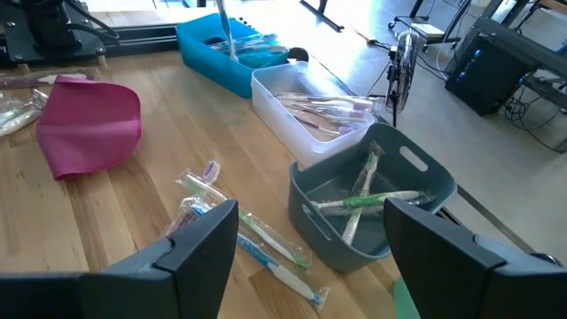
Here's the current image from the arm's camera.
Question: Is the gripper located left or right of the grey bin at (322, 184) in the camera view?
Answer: Left

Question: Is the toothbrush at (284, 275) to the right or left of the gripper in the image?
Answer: Left

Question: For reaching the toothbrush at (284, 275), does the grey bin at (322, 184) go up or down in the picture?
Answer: Down

